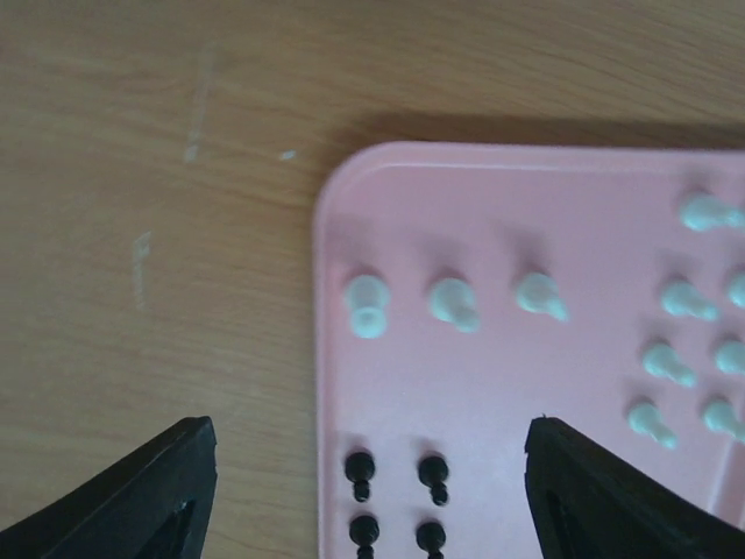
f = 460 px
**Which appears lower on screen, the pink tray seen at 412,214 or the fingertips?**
the fingertips

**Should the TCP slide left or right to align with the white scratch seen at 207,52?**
left

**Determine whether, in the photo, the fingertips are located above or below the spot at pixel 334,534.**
above

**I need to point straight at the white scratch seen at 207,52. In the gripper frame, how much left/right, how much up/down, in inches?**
left: 2.6, up: 3.1

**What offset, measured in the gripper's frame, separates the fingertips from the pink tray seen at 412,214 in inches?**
right: 0.7, up: 0.6, forward: 4.7

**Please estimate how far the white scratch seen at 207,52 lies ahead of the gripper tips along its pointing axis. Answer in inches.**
5.0

